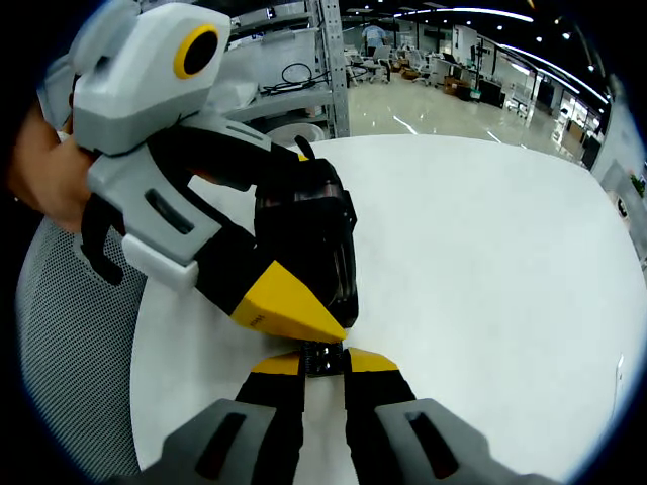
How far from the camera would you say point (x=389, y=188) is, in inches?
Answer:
Close to 8.0 in.
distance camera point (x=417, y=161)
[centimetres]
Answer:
Maybe 23.0 cm.
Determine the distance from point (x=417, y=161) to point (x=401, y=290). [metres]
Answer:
Around 0.173 m, point to point.
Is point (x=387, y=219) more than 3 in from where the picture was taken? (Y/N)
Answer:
Y.
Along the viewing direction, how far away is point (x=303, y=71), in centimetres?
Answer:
Roughly 63.4 cm from the viewpoint.
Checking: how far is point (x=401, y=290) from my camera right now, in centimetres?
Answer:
14.3 cm, roughly.
